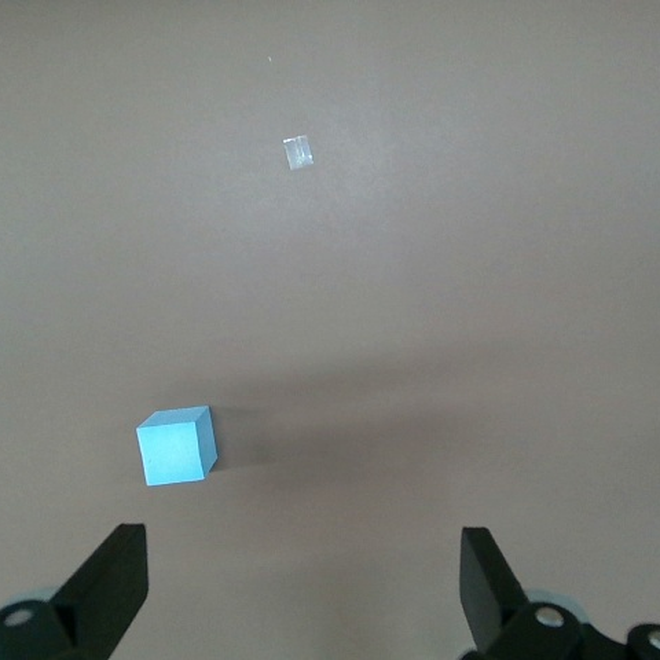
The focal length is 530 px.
Would moving the gripper 0.8 m in its pointing direction leave it still before the small light sky-blue matte cube? Return JSON. -> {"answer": false}
Is the small light sky-blue matte cube sitting left or right of the fingertips? Return JSON. -> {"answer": "left"}
